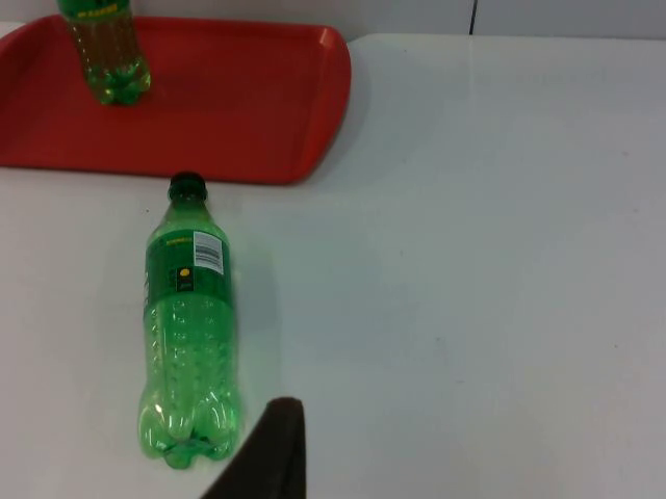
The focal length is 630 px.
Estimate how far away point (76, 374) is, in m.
0.45
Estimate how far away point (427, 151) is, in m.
0.60
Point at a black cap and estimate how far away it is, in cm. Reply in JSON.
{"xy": [188, 184], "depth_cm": 51.7}
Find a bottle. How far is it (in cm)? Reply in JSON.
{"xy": [190, 400], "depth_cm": 39.0}
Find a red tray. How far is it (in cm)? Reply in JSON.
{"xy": [244, 104], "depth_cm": 65.0}
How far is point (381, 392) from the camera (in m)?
0.44
